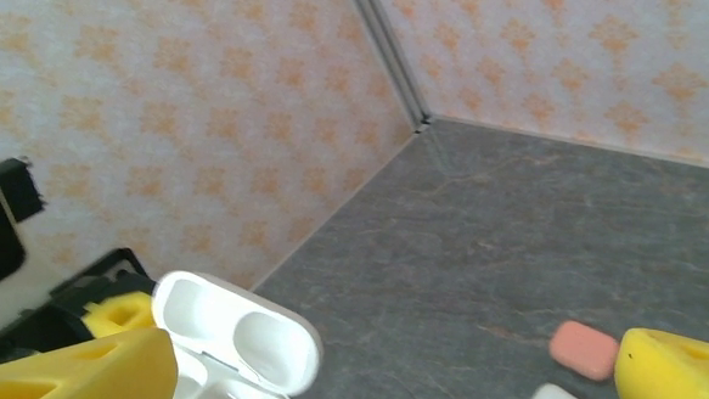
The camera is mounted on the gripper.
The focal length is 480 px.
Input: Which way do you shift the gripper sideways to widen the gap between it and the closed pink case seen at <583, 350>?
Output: left
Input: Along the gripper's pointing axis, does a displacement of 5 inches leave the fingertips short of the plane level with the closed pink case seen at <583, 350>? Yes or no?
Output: yes
